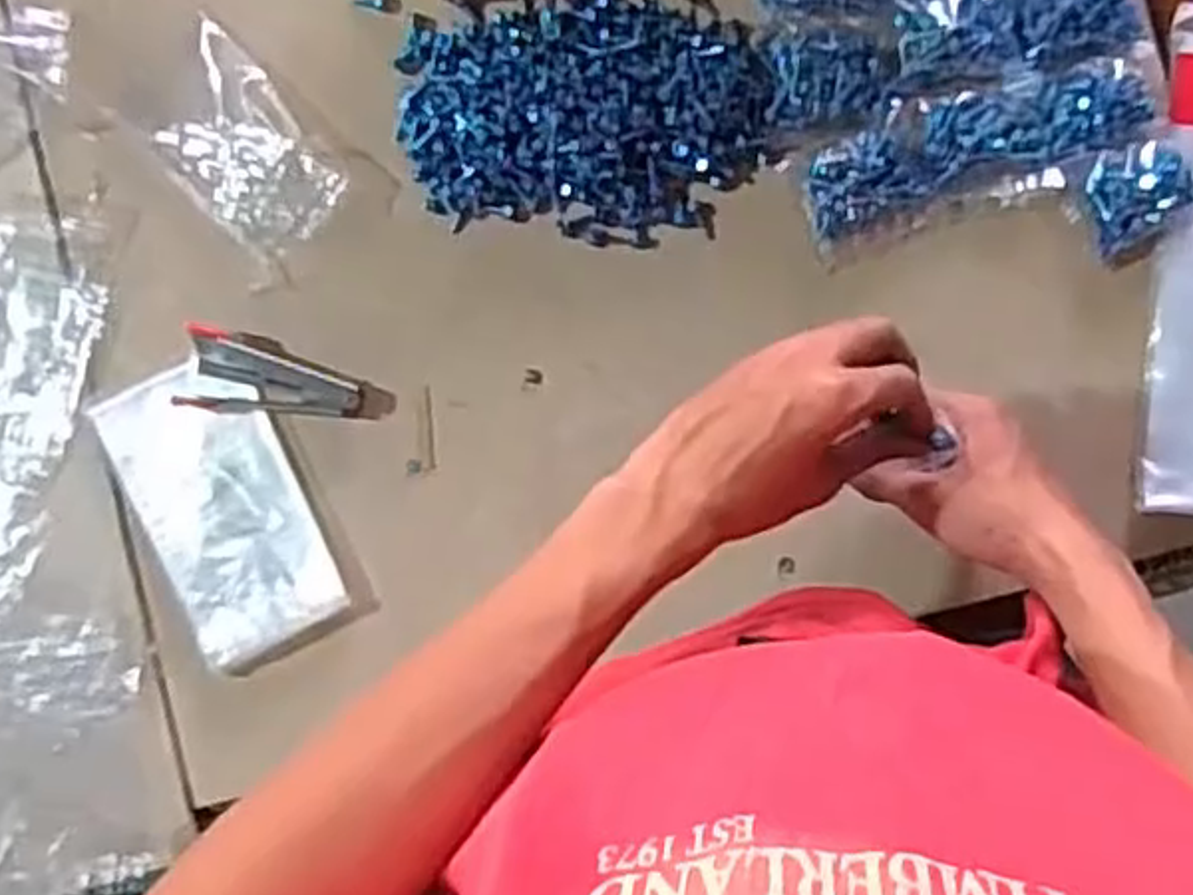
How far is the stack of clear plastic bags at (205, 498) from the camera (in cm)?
65.1
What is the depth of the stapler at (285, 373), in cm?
65.0
